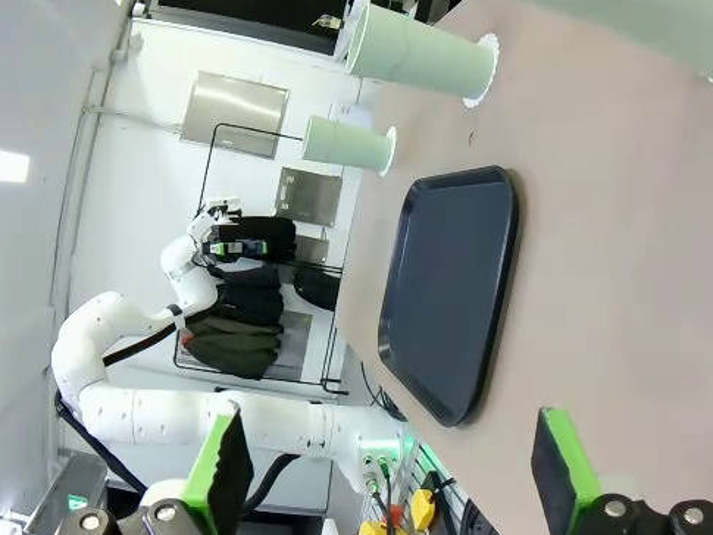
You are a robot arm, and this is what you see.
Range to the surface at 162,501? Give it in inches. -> 4.1 inches
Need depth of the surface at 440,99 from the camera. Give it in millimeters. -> 753 millimeters
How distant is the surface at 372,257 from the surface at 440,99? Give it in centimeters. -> 33.3 centimeters
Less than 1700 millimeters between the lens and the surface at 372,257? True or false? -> True
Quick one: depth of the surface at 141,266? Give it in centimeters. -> 410.4 centimeters
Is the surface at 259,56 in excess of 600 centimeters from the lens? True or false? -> False
